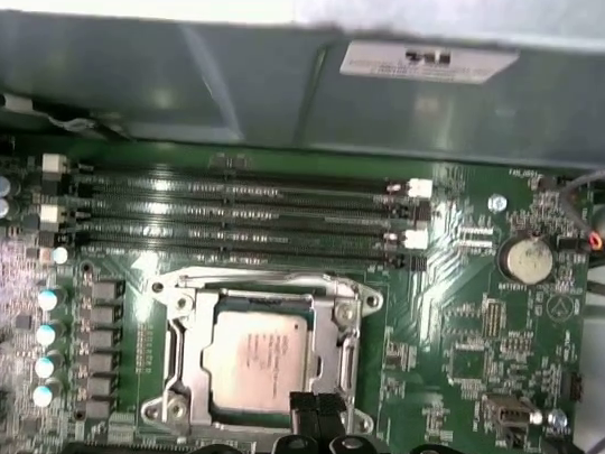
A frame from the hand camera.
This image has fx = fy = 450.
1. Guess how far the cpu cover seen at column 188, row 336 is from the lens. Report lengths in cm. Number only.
18.7
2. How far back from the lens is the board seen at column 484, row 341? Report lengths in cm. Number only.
20.1
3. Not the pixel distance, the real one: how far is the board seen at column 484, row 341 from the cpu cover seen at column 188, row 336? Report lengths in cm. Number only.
13.0
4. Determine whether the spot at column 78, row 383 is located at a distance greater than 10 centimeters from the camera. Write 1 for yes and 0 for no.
1
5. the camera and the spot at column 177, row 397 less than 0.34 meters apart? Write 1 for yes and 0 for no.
1
